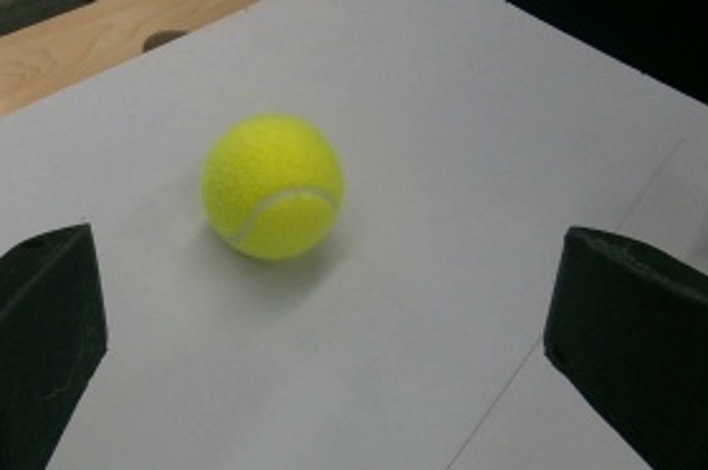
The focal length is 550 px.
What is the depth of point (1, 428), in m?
0.070
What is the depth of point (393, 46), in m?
0.407
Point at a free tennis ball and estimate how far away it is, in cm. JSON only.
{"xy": [274, 188], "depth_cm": 22.9}
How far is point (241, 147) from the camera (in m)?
0.233
